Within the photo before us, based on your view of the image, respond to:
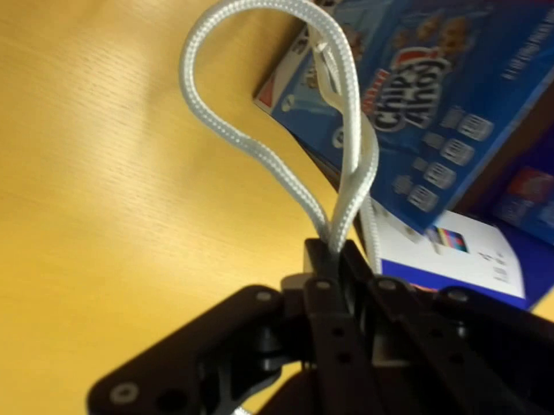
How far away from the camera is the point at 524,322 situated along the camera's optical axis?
0.112m

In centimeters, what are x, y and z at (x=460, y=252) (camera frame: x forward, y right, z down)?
(28.8, 12.1, 3.0)

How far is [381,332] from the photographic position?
123 millimetres

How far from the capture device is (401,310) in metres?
0.115

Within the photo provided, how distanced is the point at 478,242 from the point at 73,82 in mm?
332

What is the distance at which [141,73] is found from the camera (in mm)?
347

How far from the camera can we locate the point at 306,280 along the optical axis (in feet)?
0.441

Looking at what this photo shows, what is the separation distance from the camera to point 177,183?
16.23 inches

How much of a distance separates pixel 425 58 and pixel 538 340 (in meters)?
0.188

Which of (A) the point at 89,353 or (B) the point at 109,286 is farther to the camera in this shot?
(A) the point at 89,353

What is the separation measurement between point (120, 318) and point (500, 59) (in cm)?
43.4

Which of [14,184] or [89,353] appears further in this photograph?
[89,353]

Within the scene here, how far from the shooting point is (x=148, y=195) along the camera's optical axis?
1.336ft

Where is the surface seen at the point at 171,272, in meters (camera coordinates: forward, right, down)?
(0.465, -0.118, 0.073)

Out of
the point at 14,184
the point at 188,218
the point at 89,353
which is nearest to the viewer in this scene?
the point at 14,184

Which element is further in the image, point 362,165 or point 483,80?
point 483,80

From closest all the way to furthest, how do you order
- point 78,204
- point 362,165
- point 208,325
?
point 208,325
point 362,165
point 78,204

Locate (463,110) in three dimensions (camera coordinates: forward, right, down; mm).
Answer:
(221, 94, -50)

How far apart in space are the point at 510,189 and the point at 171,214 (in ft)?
1.002

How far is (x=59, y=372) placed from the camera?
47.9 cm

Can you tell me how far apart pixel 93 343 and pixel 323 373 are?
46.7cm

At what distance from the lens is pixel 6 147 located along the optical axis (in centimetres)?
33.7
